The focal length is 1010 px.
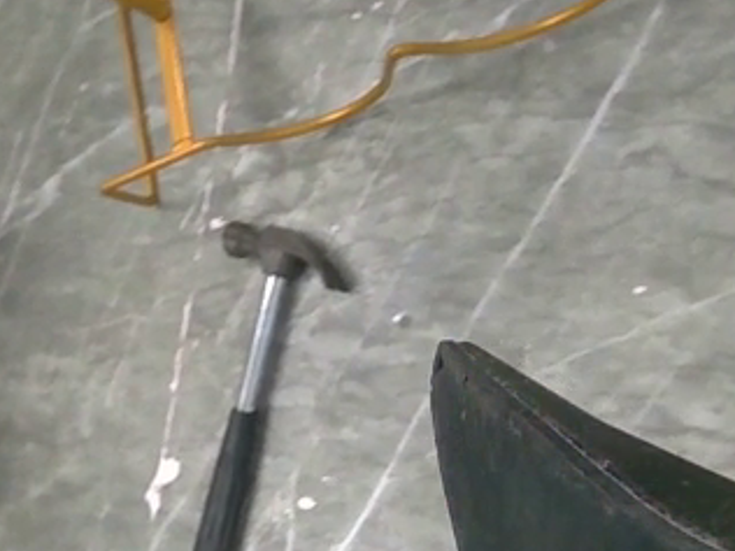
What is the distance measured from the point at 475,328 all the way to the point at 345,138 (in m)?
0.109

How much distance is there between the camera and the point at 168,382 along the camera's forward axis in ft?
1.667

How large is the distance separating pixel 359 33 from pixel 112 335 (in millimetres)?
203

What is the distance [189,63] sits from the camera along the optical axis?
20.56 inches

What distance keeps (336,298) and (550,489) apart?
36.5 cm

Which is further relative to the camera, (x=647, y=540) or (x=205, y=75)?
(x=205, y=75)

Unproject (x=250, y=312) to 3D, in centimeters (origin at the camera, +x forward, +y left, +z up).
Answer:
(49.0, 5.8, -1.8)

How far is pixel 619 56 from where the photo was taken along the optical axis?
0.423 m

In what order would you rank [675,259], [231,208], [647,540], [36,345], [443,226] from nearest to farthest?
[647,540] < [675,259] < [443,226] < [231,208] < [36,345]

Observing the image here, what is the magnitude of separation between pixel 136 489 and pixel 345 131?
21.0 centimetres

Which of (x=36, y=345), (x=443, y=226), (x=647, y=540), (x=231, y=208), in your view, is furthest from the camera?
(x=36, y=345)

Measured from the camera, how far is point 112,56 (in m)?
0.547

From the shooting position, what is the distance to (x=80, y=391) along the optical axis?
0.534 m

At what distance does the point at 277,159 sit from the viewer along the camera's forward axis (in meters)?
0.491

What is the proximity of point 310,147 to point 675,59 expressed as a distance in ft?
0.533

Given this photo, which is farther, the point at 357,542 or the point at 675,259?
the point at 357,542

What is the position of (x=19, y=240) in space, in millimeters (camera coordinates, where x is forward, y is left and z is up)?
(567, 204, 20)

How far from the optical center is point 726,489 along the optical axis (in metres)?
0.097

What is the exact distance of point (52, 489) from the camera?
0.537m

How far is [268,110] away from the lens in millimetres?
497

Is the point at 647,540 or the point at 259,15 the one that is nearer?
the point at 647,540

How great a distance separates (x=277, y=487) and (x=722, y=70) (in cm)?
25.6

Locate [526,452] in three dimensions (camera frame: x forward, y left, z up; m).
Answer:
(0.112, -0.016, -0.018)
